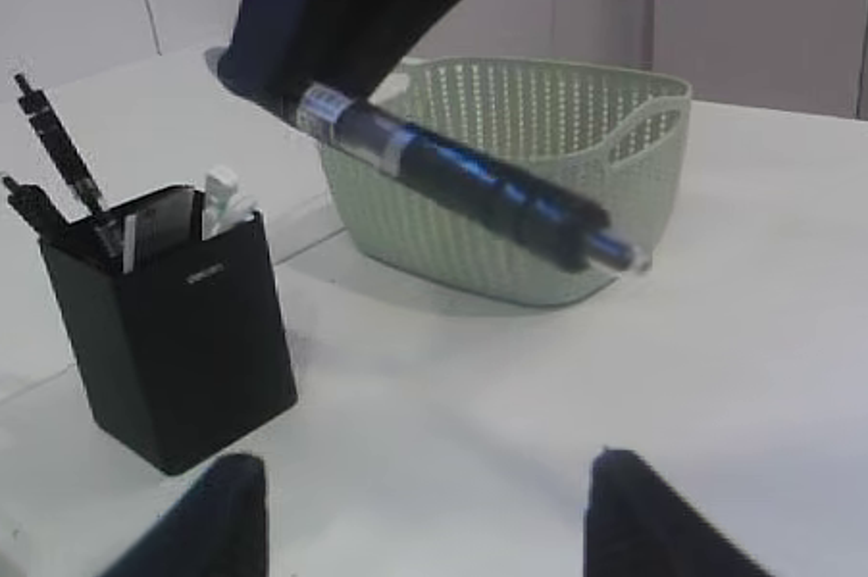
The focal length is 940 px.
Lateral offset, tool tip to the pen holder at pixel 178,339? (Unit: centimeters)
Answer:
10.3 to the left
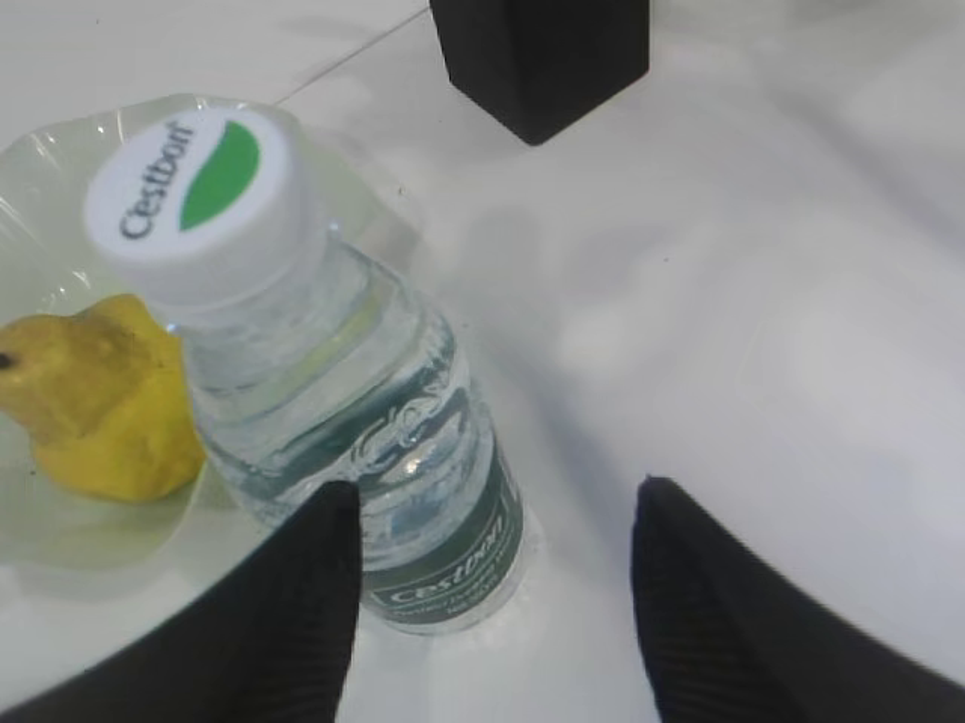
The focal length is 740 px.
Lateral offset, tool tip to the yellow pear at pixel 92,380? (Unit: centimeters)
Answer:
12.5 to the left
